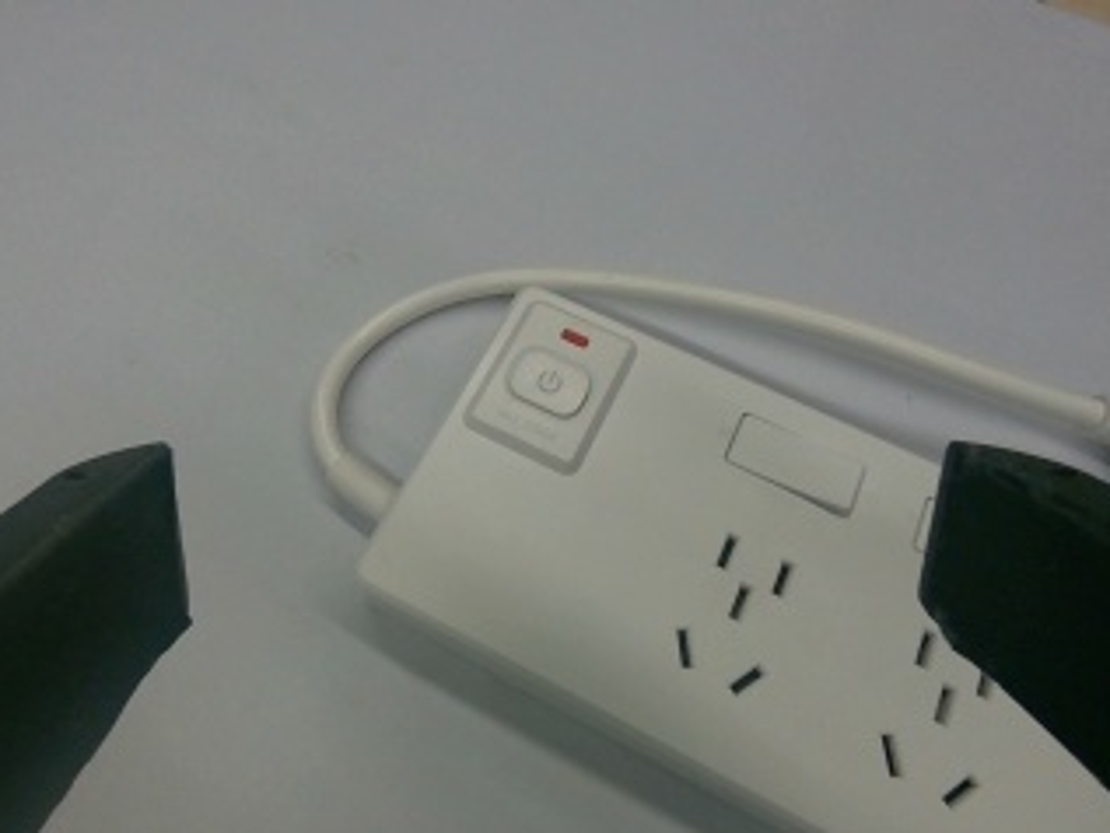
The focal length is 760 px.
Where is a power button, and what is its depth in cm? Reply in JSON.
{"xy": [547, 383], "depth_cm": 17.9}
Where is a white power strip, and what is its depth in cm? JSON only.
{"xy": [646, 533], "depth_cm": 16.7}
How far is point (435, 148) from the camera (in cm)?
24.2
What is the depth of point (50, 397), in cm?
20.8
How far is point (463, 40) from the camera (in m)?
0.261
